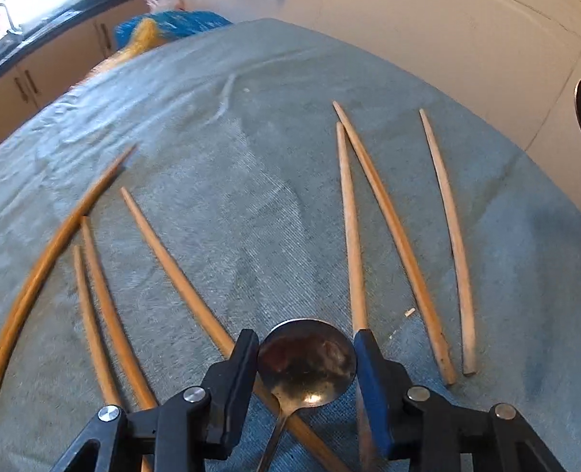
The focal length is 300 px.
**Question:** If you measured straight from point (327, 235) to the grey-blue cloth near (238, 156) with a ruler, what would you get? (Unit: inches)
**Answer:** Around 3.6 inches.

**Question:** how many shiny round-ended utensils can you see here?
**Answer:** there is one shiny round-ended utensil.

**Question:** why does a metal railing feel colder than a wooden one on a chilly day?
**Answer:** metal conducts heat away from your hand faster than wood does.

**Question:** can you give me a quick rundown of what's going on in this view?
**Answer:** a black gripper is at the bottom of the view with a shiny, rounded metal utensil between its fingers. several thin wooden sticks are scattered over a grey-blue surface. there's something blue and yellow further back near the top left.

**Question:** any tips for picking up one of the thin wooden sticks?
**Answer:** grip gently near the middle

**Question:** Would the steel spoon near (307, 363) be more than 2 inches from the camera in this shot? Answer yes or no.
**Answer:** Yes.

**Question:** What's the z-distance of the grey-blue cloth near (238, 156) from the camera? (Unit: inches)
**Answer:** Around 8.2 inches.

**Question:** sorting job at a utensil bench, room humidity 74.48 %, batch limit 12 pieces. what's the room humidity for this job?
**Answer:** the room humidity is 74.48 %.

